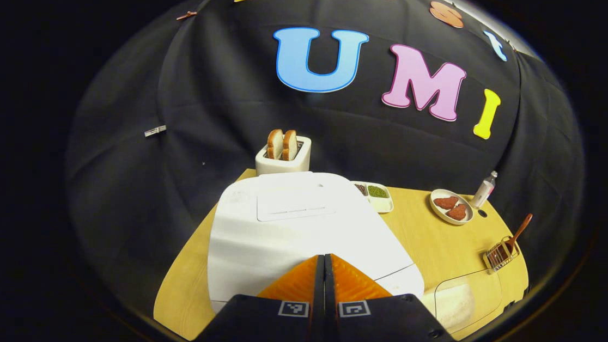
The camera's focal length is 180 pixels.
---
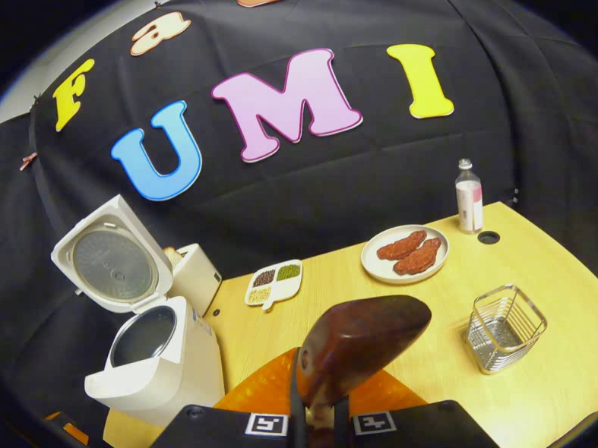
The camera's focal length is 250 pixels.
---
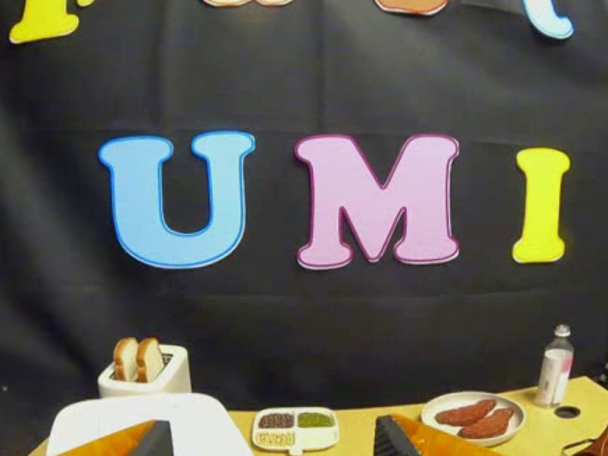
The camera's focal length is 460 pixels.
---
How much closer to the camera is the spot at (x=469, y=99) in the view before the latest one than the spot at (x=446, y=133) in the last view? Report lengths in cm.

38.9

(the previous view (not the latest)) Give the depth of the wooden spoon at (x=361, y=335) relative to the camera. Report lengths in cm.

5.5

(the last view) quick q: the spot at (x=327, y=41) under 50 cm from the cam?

no

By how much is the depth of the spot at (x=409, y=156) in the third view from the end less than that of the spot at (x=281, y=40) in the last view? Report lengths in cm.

29.0

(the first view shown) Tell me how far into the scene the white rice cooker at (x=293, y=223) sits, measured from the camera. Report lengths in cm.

21.5

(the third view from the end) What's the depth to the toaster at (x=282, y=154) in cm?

50.6

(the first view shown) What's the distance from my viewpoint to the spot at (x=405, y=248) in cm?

35.6

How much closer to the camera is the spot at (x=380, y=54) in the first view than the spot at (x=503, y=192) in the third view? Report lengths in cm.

49.5

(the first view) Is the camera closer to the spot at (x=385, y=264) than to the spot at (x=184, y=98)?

yes

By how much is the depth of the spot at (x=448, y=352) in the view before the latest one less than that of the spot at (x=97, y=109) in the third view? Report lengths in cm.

59.7

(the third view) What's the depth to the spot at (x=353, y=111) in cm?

90.4

